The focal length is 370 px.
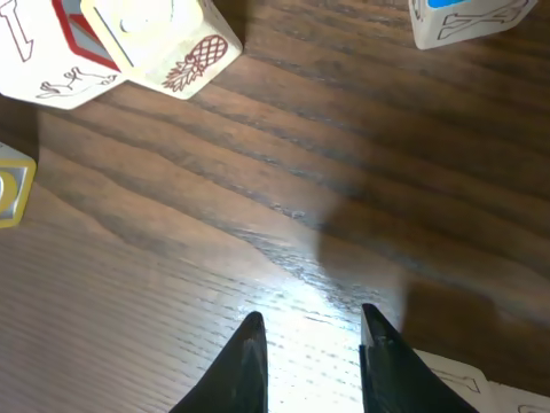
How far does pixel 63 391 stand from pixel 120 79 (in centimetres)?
13.1

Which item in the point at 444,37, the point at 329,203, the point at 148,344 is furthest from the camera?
the point at 148,344

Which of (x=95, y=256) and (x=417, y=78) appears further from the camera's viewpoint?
(x=95, y=256)

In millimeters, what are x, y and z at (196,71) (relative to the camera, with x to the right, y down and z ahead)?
(-25, -44, 122)

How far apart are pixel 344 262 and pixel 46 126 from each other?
130 millimetres

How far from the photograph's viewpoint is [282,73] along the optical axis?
0.13 meters

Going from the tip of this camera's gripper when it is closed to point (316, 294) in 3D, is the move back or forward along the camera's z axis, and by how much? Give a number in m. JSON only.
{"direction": "forward", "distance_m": 0.034}

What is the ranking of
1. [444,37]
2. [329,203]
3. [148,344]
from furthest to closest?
[148,344]
[329,203]
[444,37]

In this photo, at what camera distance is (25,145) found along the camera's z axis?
16.0cm

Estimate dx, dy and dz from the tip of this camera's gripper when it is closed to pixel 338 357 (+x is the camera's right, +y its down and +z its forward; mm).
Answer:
(15, 18, 33)

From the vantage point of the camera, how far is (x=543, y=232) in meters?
0.11

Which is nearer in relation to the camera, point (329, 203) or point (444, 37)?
point (444, 37)

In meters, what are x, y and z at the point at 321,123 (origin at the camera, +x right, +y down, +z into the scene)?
(0.016, -0.028, 0.124)

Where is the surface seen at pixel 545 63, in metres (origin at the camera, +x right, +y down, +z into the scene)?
(0.080, -0.042, 0.103)

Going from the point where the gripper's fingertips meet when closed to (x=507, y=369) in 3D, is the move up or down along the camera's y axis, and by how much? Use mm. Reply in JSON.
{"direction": "down", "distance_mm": 18}

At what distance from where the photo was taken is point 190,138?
138 mm

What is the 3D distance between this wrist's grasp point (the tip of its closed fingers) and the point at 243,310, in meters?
0.05

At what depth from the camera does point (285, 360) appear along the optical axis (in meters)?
0.13

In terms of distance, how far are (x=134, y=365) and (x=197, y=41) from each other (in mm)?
124

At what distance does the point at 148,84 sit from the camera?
4.59 inches

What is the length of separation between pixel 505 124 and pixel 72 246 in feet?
0.54

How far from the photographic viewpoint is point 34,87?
125mm

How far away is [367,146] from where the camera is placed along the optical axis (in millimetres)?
120

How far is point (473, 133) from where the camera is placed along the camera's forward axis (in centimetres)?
11.0

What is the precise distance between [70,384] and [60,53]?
132 mm

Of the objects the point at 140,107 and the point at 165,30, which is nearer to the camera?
the point at 165,30
